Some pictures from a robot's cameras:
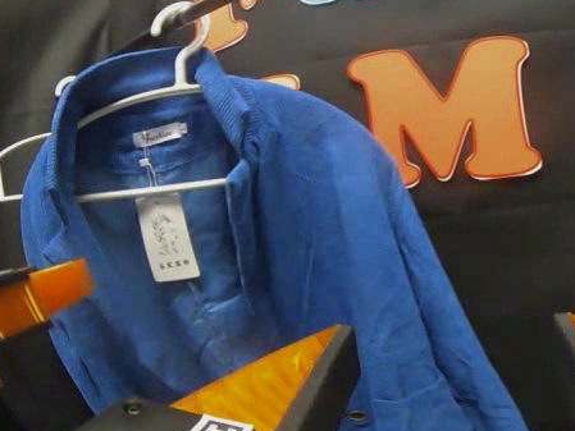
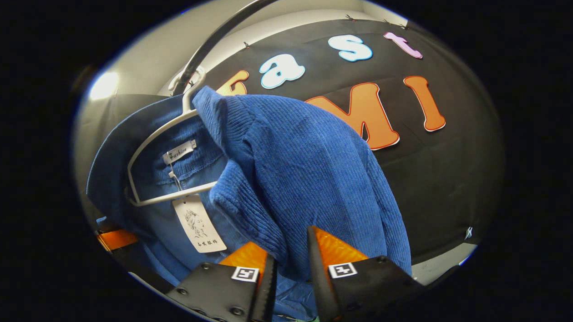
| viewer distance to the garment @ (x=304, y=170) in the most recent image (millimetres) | 147 |
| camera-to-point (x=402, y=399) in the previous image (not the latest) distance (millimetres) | 418 |
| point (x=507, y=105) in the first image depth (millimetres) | 685 |
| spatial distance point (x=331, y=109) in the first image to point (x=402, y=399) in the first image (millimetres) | 369 |
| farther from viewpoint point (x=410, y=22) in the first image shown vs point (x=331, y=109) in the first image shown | point (x=410, y=22) in the first image shown |
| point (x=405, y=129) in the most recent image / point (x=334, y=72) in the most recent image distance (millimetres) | 422 |
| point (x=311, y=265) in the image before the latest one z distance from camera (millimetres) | 427 |
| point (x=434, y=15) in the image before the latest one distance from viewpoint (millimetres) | 713 |
